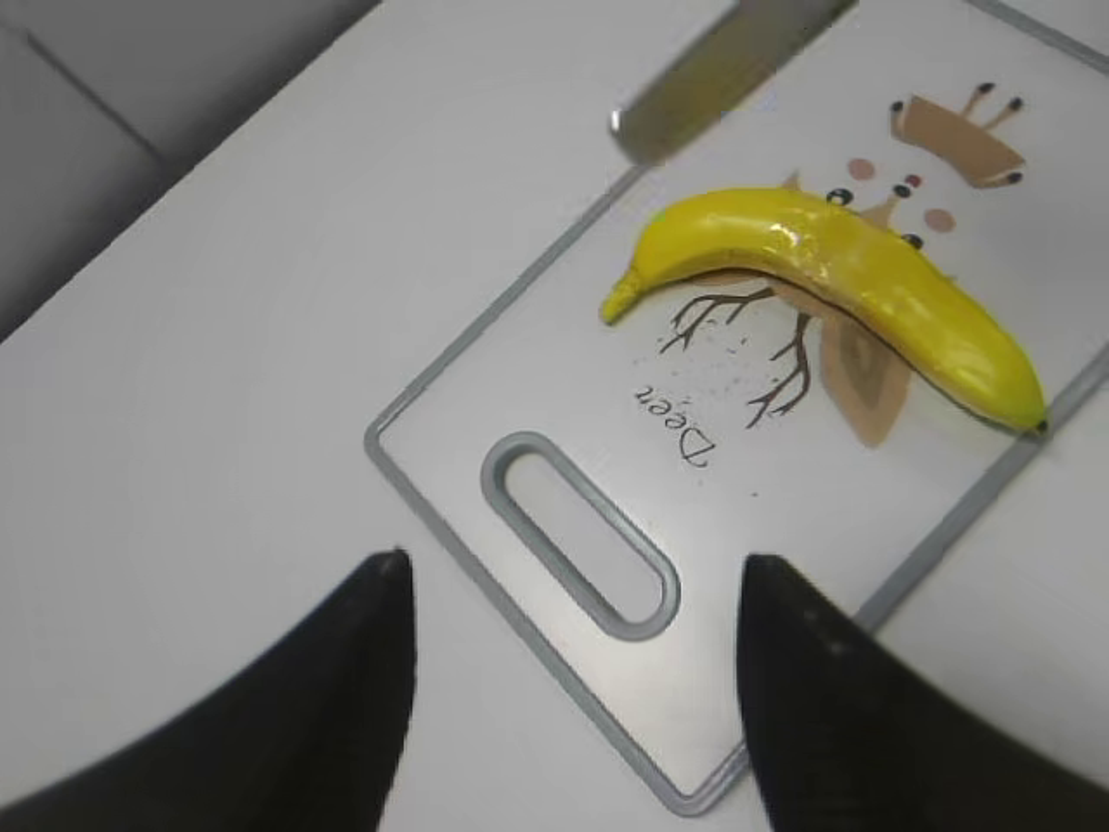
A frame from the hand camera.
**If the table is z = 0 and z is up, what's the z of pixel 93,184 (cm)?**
Relative to the table, the height of pixel 93,184 is 1.9cm.

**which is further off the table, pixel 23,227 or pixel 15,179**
The one that's higher is pixel 15,179.

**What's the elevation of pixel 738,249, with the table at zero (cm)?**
Measured up from the table, pixel 738,249 is at 3.1cm.

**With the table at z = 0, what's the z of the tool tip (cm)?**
The fingertips are 24.7cm off the table.

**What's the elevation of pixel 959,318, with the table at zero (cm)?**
Pixel 959,318 is 3.5cm above the table.

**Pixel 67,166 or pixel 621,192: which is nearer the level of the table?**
Of pixel 67,166 and pixel 621,192, pixel 621,192 is lower.

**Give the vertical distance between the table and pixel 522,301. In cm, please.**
Relative to the table, the height of pixel 522,301 is 0.0cm.

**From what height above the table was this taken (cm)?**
The lens's height over the table is 36.7cm.

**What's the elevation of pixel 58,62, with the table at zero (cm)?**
Pixel 58,62 is 8.3cm above the table.

